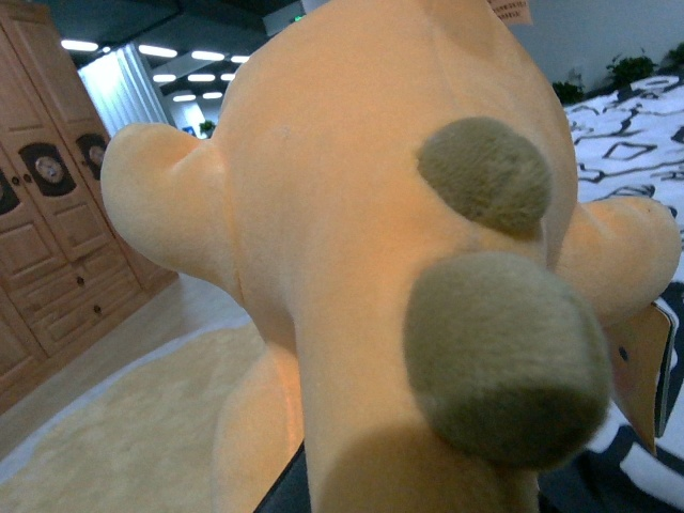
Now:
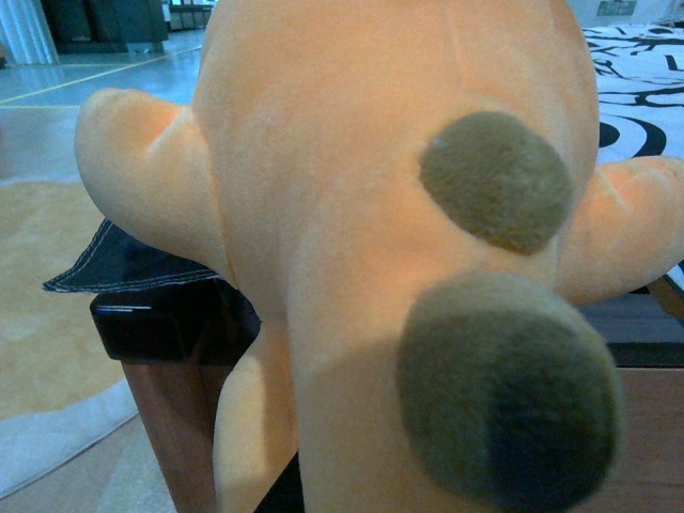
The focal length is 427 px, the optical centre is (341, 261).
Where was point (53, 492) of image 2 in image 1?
out of view
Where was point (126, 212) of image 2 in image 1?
moved
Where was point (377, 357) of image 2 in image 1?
moved
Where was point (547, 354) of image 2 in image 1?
on the gripper
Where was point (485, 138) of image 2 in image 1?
moved
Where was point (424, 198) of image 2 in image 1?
moved
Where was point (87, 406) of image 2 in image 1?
out of view
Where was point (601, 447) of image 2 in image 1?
on the gripper
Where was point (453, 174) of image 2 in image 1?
moved
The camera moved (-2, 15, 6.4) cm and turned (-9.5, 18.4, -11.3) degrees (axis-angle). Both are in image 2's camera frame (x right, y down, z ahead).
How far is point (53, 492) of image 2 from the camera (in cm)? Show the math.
Match in image 1: out of view, so can't triangulate
Estimated depth ≈ 62.6 cm
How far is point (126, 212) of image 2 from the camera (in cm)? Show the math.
Match in image 1: it moved, so can't triangulate
Estimated depth ≈ 10.5 cm
